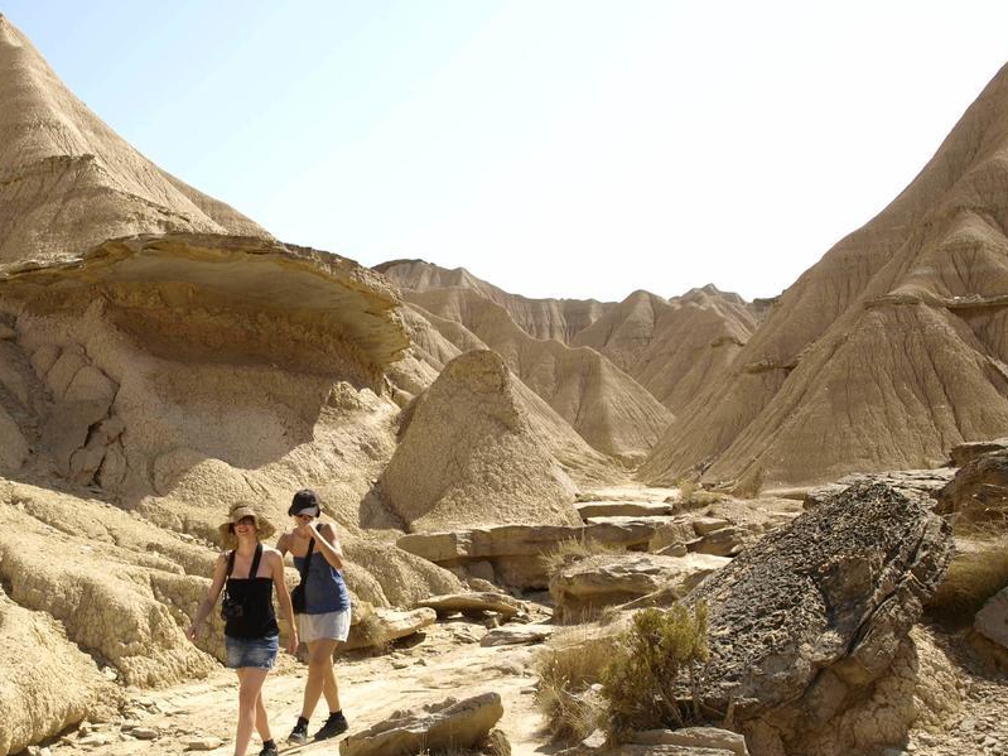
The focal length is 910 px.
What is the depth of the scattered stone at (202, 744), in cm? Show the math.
Endpoints: (186, 745), (224, 744)
Physical span ≈ 23.5 cm
Apparent span = √((224 - 186)² + (745 - 744)²) = 38 px
Distance = focal length · physical span / apparent span = 910 · 23.5 / 38 = 562.8 cm
